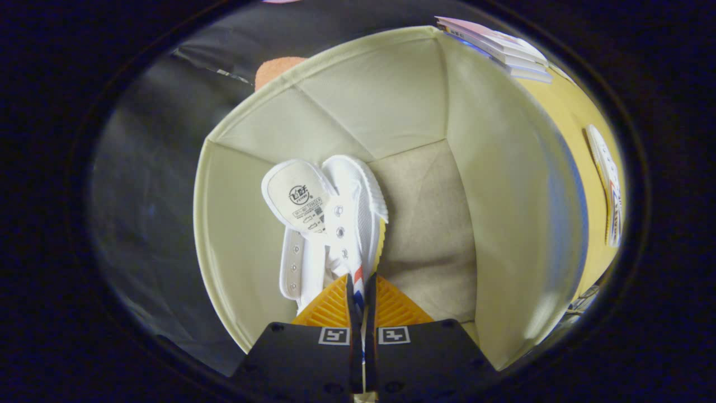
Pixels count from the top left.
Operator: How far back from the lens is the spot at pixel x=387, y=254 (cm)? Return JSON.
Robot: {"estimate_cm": 22.0}
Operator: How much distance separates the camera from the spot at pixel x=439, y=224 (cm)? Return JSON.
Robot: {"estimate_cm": 19.5}
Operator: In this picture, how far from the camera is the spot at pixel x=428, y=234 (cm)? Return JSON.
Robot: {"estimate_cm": 20.0}
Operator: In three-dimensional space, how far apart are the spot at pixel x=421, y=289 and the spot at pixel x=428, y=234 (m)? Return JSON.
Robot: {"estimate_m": 0.081}
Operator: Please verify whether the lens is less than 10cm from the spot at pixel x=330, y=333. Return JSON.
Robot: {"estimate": true}
